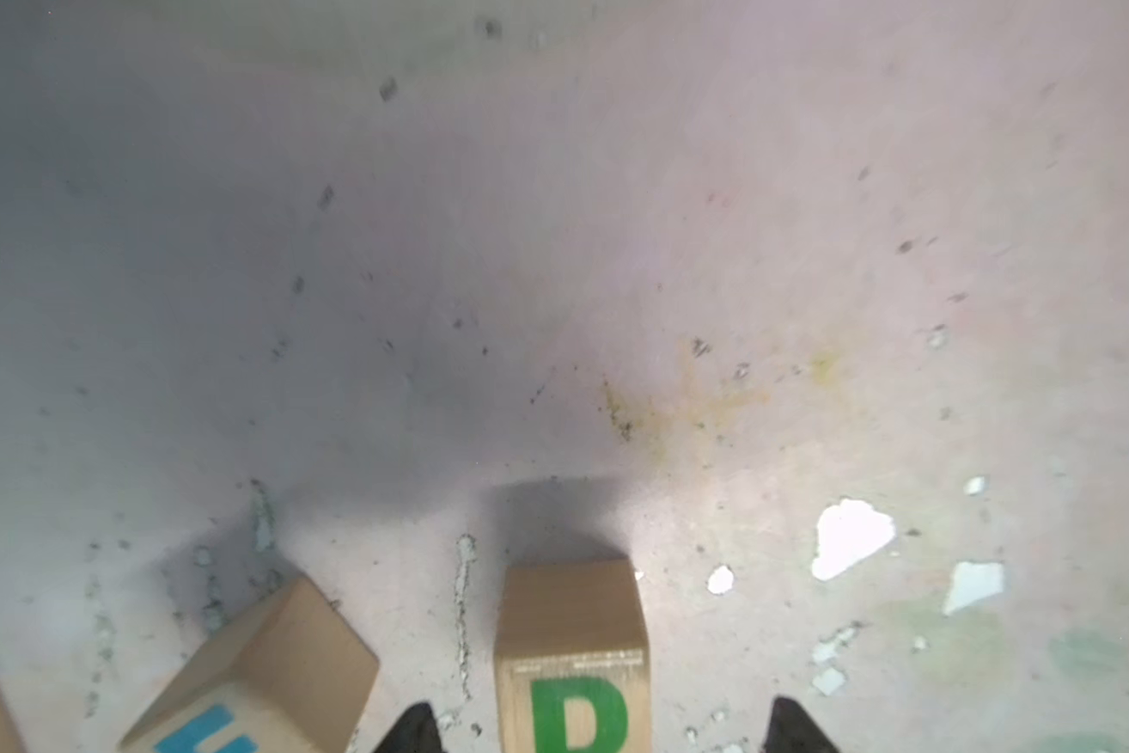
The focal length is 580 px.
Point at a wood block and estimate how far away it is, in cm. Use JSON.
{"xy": [570, 654], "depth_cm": 10.5}
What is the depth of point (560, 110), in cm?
10.7
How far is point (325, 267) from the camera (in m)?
0.11
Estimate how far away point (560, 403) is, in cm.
12.1
